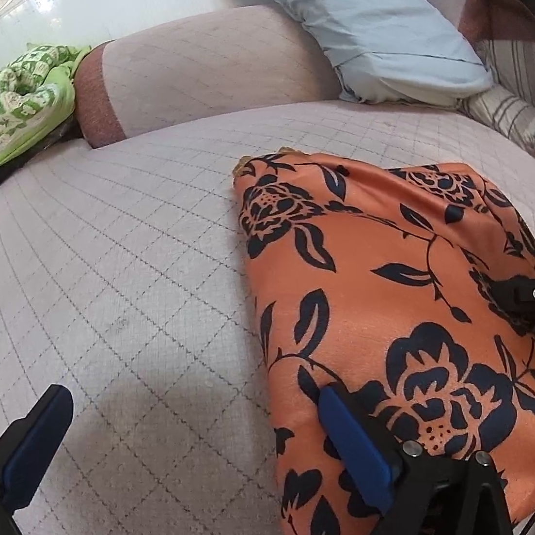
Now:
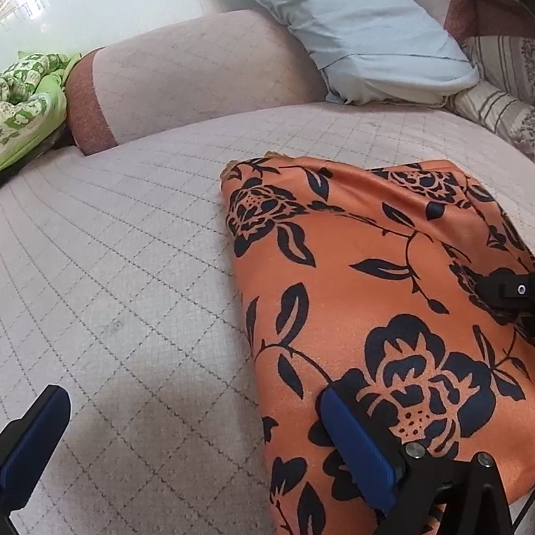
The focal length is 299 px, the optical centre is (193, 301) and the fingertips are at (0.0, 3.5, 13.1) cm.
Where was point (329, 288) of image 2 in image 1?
[350, 295]
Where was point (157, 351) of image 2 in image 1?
[164, 352]
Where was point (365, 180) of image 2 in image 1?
[383, 180]
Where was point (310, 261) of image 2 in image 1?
[330, 266]
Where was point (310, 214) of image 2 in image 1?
[328, 215]
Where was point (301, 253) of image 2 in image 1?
[320, 257]
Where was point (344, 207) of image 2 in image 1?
[362, 208]
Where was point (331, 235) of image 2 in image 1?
[350, 238]
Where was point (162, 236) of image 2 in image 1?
[171, 232]
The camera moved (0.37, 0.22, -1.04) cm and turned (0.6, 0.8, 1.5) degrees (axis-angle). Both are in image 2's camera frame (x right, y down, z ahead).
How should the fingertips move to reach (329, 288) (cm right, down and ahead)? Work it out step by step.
Match in image 1: (350, 295)
Lens distortion: too large to triangulate
Estimated depth ≈ 12.6 cm
Right of the camera ≈ 6.2 cm
Down from the camera ≈ -0.6 cm
Offset = (right, down, depth) - fingertips = (6.2, -0.6, 12.6) - (0.0, 3.5, 13.1) = (6.2, -4.1, -0.5) cm
Between the fingers? no
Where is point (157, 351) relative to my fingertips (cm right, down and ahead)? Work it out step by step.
Match in image 1: (164, 352)
Lens distortion: small
With the camera's turn undone = (164, 352) rotated by (-0.6, -0.8, -1.5) degrees = (161, 356)
Parallax in y = 356 - 351 = 5 px, too small to triangulate
Estimated depth ≈ 19.6 cm
Right of the camera = (x - centre x) × depth / focal length = (157 - 193) × 19.6 / 299 = -2.4 cm
Down from the camera = (y - centre y) × depth / focal length = (351 - 301) × 19.6 / 299 = 3.3 cm
Offset = (right, down, depth) - fingertips = (-2.4, 3.3, 19.6) - (0.0, 3.5, 13.1) = (-2.4, -0.2, 6.5) cm
Between the fingers? no
